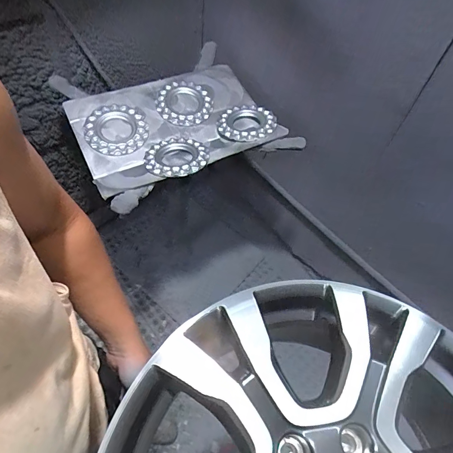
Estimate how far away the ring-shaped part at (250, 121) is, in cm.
96.1
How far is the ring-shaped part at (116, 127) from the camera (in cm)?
91.4
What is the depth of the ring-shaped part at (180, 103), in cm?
99.6
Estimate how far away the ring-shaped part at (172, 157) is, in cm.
87.0
